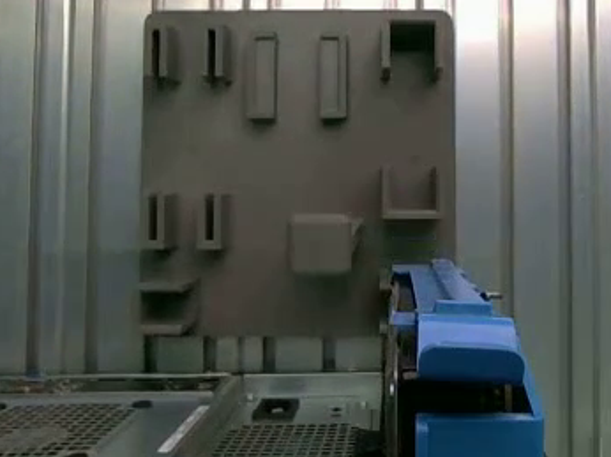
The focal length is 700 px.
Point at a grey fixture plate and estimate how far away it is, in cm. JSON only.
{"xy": [299, 159], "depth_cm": 46.2}
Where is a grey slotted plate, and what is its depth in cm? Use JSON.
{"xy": [16, 433], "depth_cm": 34.3}
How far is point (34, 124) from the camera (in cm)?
46.8
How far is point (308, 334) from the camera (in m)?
0.46
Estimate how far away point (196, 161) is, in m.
0.46
